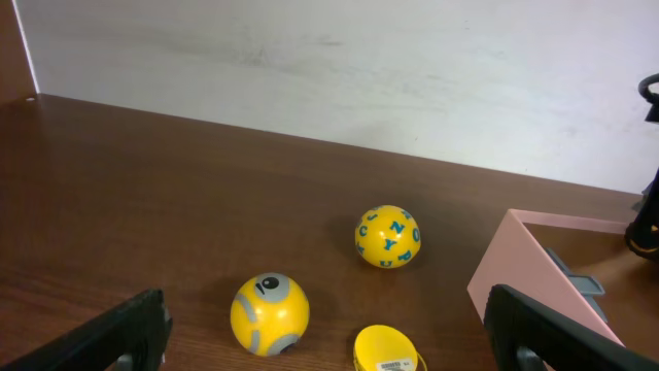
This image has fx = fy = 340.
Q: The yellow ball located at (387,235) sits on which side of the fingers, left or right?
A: right
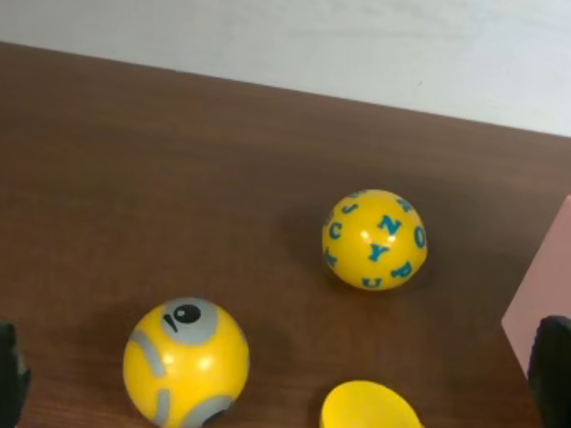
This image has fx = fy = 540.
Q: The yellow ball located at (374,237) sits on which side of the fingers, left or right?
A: right
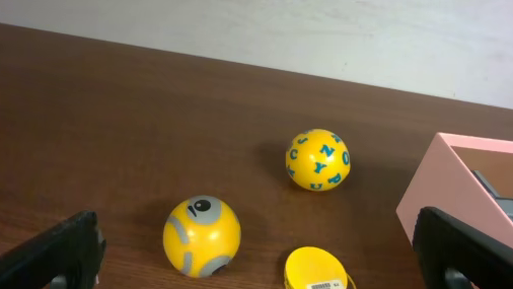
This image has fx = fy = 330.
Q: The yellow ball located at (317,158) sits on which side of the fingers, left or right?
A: right
